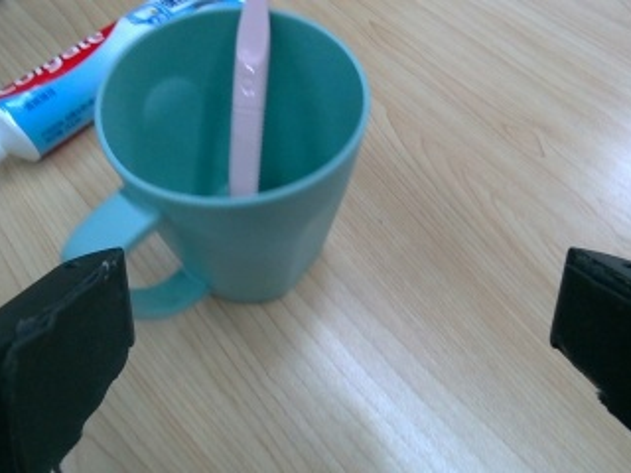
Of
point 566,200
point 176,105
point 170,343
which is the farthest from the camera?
point 566,200

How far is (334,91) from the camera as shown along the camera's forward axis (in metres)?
0.163

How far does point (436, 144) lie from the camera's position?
0.264 meters

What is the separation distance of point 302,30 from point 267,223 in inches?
3.05

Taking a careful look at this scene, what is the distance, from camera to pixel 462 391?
0.195m

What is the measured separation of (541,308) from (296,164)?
0.463 feet

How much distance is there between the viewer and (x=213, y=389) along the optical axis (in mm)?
188

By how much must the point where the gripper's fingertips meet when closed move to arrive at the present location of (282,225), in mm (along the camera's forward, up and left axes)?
(23, 10, 16)

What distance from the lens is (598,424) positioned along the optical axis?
192 mm

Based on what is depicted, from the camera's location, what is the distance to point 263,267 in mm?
164

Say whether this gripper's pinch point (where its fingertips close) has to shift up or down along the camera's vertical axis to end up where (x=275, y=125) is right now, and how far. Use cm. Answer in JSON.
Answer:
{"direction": "up", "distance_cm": 5.8}

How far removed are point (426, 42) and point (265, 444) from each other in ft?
0.924

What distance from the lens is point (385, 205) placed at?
0.240 m

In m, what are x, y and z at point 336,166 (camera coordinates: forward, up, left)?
(0.125, 0.020, -0.006)

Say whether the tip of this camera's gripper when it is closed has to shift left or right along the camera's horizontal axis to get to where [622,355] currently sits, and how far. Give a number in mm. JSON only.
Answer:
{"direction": "right", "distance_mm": 44}

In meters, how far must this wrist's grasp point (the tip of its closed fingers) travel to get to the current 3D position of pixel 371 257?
0.114

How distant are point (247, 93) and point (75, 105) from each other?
133 millimetres

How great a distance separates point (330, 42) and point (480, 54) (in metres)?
0.201

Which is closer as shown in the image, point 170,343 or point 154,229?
point 154,229

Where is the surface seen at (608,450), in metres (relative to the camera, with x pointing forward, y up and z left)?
(0.187, -0.092, -0.126)

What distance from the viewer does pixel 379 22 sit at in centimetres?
31.8

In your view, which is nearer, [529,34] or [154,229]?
[154,229]

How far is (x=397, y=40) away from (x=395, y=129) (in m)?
0.085

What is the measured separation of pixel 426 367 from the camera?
0.199 metres

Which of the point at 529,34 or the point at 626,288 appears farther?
the point at 529,34

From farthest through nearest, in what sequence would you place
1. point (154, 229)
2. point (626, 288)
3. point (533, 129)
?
1. point (533, 129)
2. point (154, 229)
3. point (626, 288)

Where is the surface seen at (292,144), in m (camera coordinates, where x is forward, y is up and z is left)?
(0.199, 0.043, 0.011)
